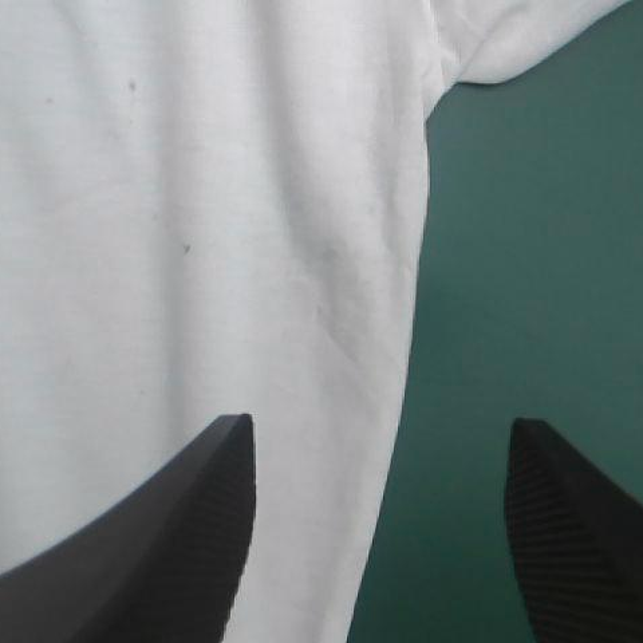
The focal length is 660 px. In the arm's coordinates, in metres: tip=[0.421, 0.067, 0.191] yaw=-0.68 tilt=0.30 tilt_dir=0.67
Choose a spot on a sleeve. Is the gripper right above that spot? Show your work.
Sleeve: pixel (490, 39)
Where the gripper would land: (358, 362)
Offset right in the picture ≈ 0.043 m
Offset up in the picture ≈ 0.108 m
Picture right, in the arm's axes = (cos(yaw), sin(yaw)) = (cos(-0.68), sin(-0.68)) = (0.778, -0.629)
Picture up, in the arm's axes = (-sin(yaw), cos(yaw)) = (0.629, 0.778)
Move = offset right × picture right + offset up × picture up = 0.043 × (0.778, -0.629) + 0.108 × (0.629, 0.778) = (0.101, 0.057) m
New position = tip + move = (0.421, 0.067) + (0.101, 0.057) = (0.522, 0.124) m
Distance to move = √(0.101² + 0.057²) = 0.116 m
Lined up (within 0.02 m)? 0.116 ≥ 0.02, so no
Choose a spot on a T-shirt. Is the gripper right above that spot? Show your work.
T-shirt: pixel (186, 180)
Where the gripper would land: (358, 362)
Offset right in the picture ≈ -0.057 m
Offset up in the picture ≈ 0.059 m
Picture right, in the arm's axes = (cos(yaw), sin(yaw)) = (cos(-0.68), sin(-0.68)) = (0.778, -0.629)
Picture up, in the arm's axes = (-sin(yaw), cos(yaw)) = (0.629, 0.778)
Move = offset right × picture right + offset up × picture up = -0.057 × (0.778, -0.629) + 0.059 × (0.629, 0.778) = (-0.007, 0.082) m
New position = tip + move = (0.421, 0.067) + (-0.007, 0.082) = (0.414, 0.149) m
Distance to move = √((-0.007)² + 0.082²) = 0.082 m
Lined up (within 0.02 m)? 0.082 ≥ 0.02, so no
